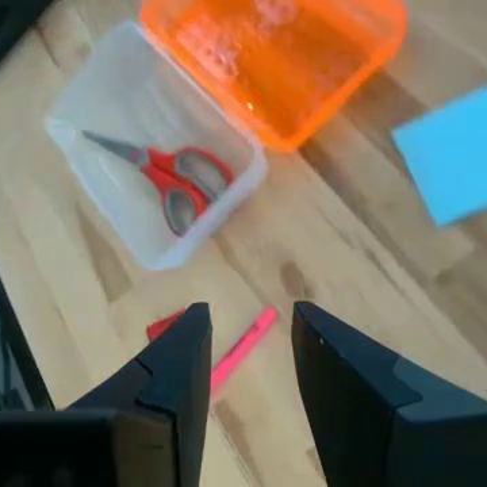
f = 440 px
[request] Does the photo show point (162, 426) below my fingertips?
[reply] Yes.
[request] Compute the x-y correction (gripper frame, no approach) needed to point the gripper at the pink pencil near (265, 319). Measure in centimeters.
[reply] Right: 2.6 centimeters, down: 11.2 centimeters.
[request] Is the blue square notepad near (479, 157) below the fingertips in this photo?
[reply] No.
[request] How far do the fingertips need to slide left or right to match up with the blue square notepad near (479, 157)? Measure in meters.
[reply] Right: 0.163 meters.
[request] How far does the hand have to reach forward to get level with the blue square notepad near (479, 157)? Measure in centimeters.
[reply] 19.5 centimeters.
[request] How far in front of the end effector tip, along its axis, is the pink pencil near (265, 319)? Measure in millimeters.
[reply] 194 millimeters.
